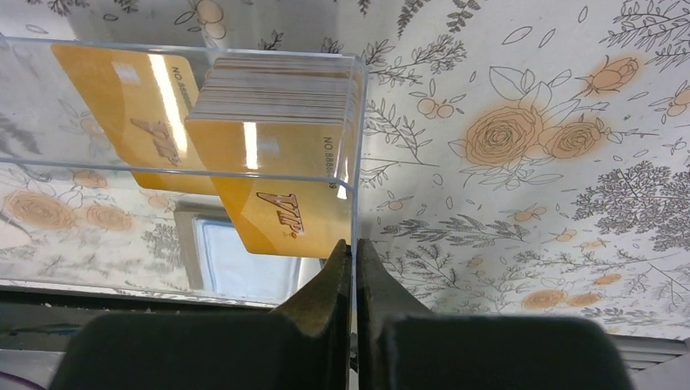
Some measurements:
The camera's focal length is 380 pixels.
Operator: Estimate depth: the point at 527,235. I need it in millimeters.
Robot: About 270 millimeters
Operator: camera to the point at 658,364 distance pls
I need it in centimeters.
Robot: About 49.4 centimeters
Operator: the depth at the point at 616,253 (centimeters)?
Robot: About 28.9 centimeters
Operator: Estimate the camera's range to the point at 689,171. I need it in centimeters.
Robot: About 22.0 centimeters
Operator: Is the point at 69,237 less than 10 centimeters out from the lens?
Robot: No
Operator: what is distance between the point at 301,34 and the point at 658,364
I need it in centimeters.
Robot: About 63.4 centimeters
